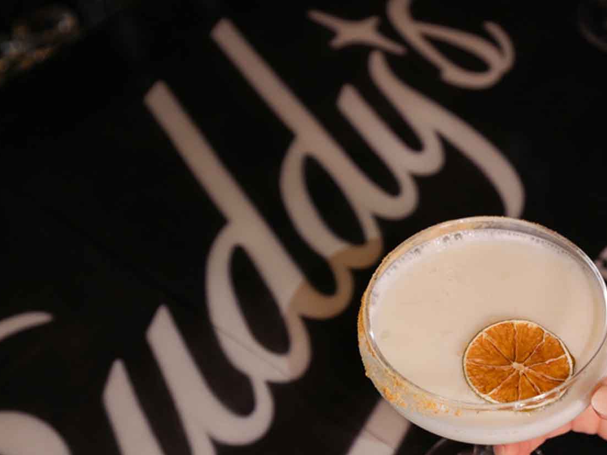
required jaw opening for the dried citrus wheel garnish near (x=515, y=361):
4.0 centimeters
